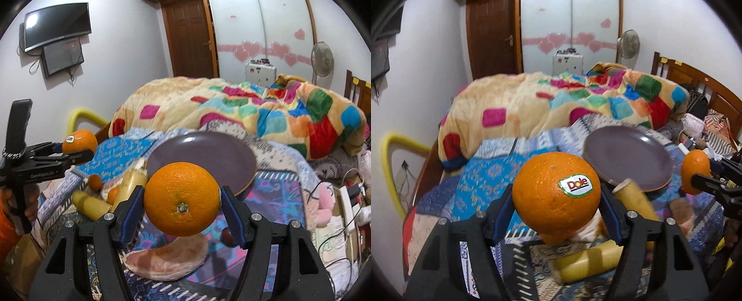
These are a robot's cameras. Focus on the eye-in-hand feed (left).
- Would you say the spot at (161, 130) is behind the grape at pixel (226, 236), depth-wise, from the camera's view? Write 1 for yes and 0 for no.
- 1
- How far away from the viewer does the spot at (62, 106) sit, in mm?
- It's about 863 millimetres away.
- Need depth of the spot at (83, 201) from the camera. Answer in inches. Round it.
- Its depth is about 7 inches.
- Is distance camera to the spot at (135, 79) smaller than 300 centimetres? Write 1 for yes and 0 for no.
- 1
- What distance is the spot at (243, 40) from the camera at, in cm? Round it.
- Its depth is about 130 centimetres.
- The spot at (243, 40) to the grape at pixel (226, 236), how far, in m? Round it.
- Just about 2.09 metres.
